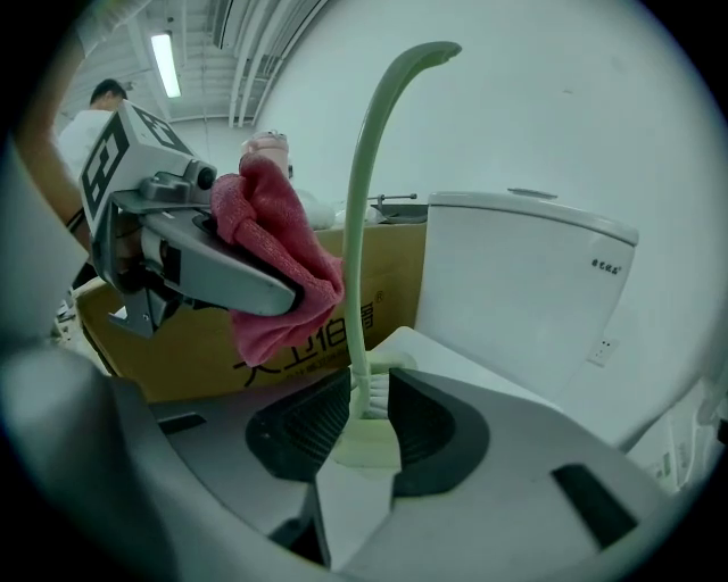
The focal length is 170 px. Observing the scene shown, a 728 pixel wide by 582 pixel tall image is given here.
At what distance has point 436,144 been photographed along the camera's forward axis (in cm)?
43.7

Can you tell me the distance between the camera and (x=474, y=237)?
25.9 centimetres

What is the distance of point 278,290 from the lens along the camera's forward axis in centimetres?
9.0

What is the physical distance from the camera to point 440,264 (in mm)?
327

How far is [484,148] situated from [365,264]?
47.3 centimetres

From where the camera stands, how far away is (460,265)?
296 mm

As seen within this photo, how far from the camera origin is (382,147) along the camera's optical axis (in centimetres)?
59.0

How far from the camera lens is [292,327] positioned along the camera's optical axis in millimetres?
121

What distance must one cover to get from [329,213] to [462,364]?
0.395 m

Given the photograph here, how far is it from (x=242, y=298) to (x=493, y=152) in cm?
60.9

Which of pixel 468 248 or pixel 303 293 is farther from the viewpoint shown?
pixel 468 248

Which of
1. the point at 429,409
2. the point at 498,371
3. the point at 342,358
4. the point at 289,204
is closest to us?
the point at 429,409

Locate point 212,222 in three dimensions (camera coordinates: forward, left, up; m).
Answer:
(0.084, 0.098, 0.042)

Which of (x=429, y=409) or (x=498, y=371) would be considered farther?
(x=498, y=371)

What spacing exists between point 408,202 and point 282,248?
0.614 m

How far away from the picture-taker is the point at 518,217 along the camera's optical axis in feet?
0.645

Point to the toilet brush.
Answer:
[356,229]

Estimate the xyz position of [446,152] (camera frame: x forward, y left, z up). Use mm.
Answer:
(424, -253, 424)
